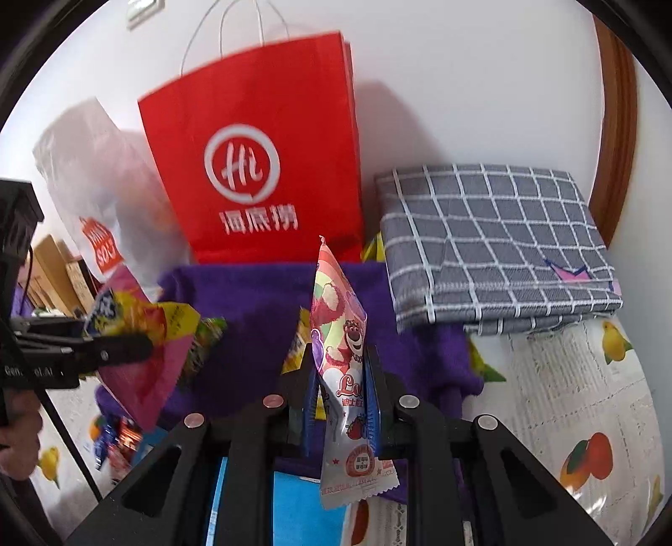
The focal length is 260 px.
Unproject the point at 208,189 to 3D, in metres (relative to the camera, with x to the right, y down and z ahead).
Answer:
(-0.145, -0.106, 0.244)

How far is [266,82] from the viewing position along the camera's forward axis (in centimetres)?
16.7

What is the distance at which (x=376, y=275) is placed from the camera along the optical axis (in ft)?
0.894

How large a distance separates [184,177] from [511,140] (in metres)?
0.447

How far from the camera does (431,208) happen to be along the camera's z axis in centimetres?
29.1

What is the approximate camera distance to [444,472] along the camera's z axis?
4.7 cm

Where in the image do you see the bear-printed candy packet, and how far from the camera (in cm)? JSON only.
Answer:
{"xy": [340, 360], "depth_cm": 9.8}

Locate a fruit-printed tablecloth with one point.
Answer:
[588, 420]

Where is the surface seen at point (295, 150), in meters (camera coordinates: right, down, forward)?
(-0.042, -0.125, 0.213)

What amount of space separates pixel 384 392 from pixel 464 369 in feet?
0.389

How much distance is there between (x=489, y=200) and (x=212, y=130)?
0.337m

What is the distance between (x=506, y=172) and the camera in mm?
291

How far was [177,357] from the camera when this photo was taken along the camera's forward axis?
171mm

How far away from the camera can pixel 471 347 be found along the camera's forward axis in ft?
0.728

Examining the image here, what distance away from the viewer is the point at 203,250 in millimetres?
309

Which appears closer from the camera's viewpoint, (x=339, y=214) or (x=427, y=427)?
(x=427, y=427)

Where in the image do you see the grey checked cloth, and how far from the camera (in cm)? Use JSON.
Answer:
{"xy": [491, 243], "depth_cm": 24.9}

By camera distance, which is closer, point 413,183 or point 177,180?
point 177,180

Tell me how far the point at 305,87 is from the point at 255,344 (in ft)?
0.820

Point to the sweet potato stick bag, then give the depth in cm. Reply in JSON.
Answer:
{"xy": [155, 381], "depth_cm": 14.3}

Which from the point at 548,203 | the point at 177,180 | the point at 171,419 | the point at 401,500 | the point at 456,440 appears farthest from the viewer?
the point at 548,203

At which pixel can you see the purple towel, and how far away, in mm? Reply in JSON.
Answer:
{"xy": [261, 306], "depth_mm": 289}

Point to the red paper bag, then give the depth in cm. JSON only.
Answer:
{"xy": [256, 164], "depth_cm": 22.3}
